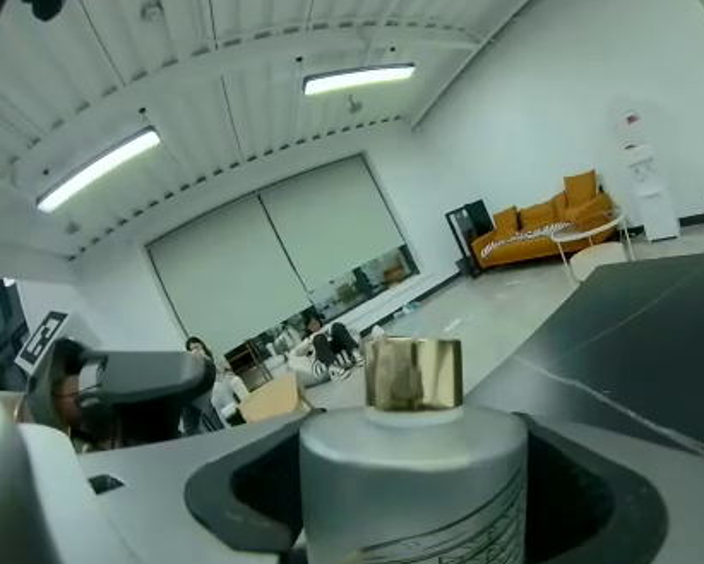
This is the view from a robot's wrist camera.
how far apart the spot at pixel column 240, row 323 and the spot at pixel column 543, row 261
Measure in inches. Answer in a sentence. Measured in 3D, the distance from the spot at pixel column 240, row 323 to the spot at pixel column 543, row 261 is 159.4 in.
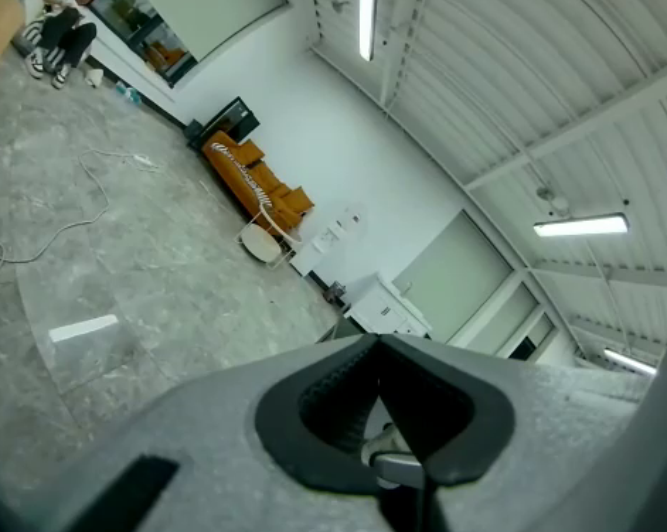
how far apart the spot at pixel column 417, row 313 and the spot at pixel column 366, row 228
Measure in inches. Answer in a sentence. Measured in 3D, the distance from the spot at pixel column 417, row 313 to the spot at pixel column 366, row 228 is 57.3 in.
